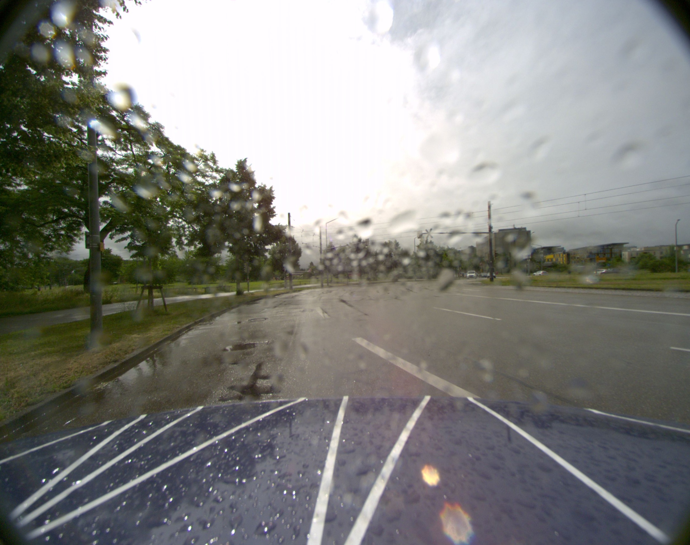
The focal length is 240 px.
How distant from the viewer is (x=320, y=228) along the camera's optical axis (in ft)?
114

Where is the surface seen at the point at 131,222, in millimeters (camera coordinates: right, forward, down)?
(-7534, 8491, -1854)

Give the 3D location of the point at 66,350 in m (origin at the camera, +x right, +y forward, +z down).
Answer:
(-6.73, 5.84, 1.81)

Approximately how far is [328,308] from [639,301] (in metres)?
12.9

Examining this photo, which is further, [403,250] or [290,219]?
[403,250]

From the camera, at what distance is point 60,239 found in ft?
56.9

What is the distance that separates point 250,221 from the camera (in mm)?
16916

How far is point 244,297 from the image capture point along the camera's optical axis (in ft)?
61.6

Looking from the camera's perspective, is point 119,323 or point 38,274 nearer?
point 119,323

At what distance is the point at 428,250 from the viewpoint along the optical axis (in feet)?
191

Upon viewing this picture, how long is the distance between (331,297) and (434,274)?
6013cm

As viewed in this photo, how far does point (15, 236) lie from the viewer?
1648 cm

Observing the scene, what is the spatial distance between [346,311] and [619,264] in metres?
83.0

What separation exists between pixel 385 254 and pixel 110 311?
44705 millimetres

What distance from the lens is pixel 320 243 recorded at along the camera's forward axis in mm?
34729

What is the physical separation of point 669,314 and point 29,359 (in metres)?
16.3

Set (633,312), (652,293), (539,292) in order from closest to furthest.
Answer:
(633,312) → (652,293) → (539,292)

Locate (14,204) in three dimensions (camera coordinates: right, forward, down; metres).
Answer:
(-19.90, 14.54, -4.25)

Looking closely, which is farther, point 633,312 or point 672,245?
point 672,245

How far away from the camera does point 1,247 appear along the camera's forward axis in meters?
19.1

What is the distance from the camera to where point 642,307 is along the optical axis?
8.40m

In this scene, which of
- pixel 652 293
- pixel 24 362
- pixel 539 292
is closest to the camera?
pixel 24 362

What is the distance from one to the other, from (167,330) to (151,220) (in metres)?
4.64
